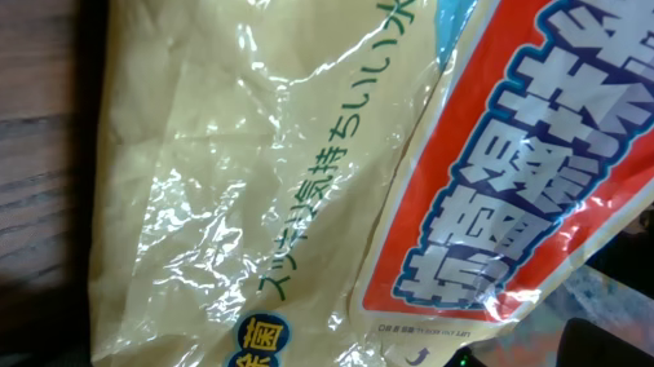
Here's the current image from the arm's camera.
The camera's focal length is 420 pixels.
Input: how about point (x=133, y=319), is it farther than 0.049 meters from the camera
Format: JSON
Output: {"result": true}
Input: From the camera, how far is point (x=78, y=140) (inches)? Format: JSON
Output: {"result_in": 2.6}
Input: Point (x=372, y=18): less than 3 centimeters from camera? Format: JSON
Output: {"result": false}
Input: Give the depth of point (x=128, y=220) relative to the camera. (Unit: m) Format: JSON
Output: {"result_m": 0.065}
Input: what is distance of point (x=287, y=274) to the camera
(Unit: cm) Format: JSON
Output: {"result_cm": 8.2}
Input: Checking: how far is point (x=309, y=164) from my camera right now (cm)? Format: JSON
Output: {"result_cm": 7.1}
